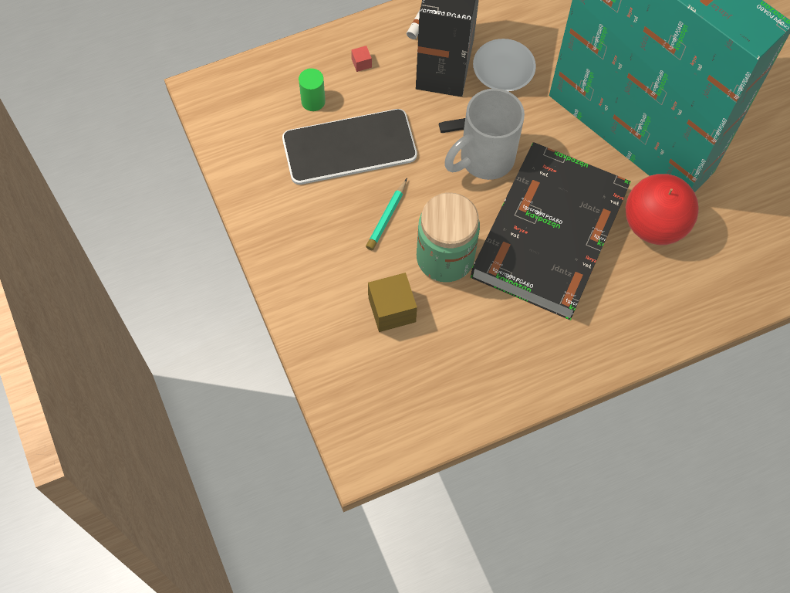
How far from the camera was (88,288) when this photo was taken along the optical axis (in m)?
1.57

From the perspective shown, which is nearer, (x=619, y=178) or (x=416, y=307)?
(x=416, y=307)

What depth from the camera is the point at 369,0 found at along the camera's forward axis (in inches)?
104.75

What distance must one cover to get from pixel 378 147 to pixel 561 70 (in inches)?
9.47

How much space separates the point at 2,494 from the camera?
2195 mm

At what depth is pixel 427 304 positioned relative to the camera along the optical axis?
1335 mm

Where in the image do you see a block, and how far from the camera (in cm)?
[392, 302], 128.7 cm

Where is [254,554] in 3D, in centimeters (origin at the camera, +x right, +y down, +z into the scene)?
(-26.5, 48.4, 215.7)

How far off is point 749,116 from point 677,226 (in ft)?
0.76

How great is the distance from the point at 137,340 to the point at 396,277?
1154 mm

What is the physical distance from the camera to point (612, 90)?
4.384 feet

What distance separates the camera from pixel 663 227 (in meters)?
1.31

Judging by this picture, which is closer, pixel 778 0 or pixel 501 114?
pixel 501 114

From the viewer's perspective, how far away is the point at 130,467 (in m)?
1.21

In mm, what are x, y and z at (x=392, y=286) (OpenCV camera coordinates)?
(-3, -12, 1295)

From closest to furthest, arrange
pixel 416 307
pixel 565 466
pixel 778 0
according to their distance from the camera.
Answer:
pixel 416 307 < pixel 778 0 < pixel 565 466

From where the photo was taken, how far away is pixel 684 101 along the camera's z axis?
124.9cm

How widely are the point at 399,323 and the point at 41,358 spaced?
0.51 m

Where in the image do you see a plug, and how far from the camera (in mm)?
(452,125), 1424 mm
